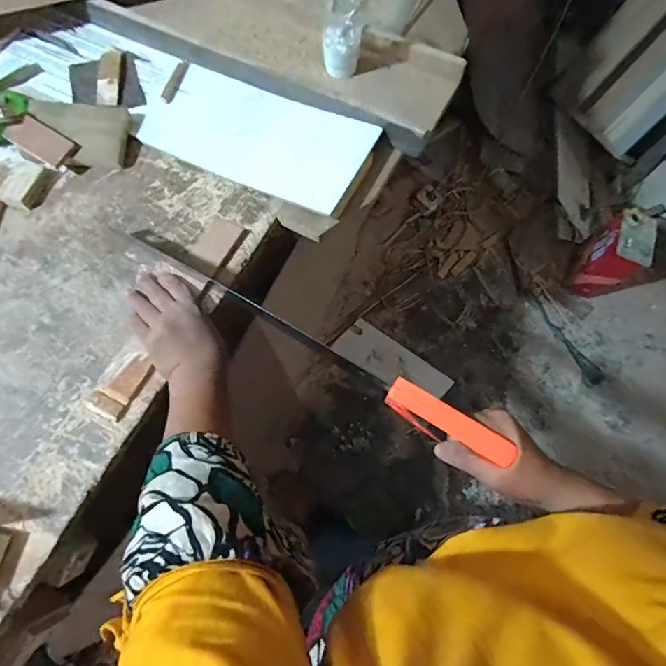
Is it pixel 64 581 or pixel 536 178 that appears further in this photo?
pixel 536 178

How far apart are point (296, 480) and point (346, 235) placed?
780 millimetres

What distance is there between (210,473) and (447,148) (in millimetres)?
1499

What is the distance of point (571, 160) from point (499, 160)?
0.857ft

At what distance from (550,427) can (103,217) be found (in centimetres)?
128.0

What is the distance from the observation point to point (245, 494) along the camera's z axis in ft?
1.09

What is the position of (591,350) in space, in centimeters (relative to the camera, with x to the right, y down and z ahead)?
(84.1, 5.8, 139.1)

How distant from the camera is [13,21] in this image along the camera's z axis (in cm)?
67.2

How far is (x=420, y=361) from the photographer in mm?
1355

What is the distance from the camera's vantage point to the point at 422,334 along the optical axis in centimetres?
138.7

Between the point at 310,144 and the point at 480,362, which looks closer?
the point at 310,144

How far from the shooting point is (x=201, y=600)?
0.23 meters

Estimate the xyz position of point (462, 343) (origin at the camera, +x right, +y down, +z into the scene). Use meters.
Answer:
(0.416, 0.035, 1.378)

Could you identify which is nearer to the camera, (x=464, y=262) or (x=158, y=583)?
(x=158, y=583)

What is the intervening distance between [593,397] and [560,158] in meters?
0.84

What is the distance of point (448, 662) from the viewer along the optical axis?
19.1cm

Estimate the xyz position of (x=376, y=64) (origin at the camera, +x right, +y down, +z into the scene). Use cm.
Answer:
(6.6, -40.7, 64.7)

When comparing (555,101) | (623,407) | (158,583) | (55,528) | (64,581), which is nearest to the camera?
(158,583)

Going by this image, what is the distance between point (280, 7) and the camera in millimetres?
646

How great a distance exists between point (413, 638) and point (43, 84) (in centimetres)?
80.9

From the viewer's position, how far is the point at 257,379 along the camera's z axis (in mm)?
1283

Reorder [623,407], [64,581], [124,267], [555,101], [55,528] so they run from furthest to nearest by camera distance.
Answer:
[555,101] > [623,407] > [64,581] > [124,267] > [55,528]

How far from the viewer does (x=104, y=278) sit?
1.712 feet
